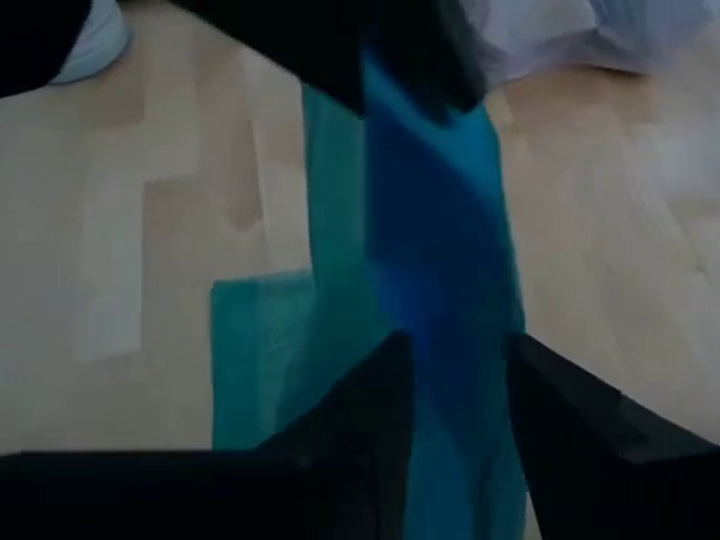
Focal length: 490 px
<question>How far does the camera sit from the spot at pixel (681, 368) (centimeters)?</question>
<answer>The depth is 30.6 cm.</answer>
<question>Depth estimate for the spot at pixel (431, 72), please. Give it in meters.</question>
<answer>Looks like 0.094 m.</answer>
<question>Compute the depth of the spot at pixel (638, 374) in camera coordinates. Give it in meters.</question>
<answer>Depth: 0.305 m.</answer>
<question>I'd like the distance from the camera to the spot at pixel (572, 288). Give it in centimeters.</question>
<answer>Roughly 34.0 cm.</answer>
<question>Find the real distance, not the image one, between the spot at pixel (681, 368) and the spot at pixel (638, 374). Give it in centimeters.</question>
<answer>They're about 3.3 cm apart.</answer>
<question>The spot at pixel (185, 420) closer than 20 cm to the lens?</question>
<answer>No.</answer>
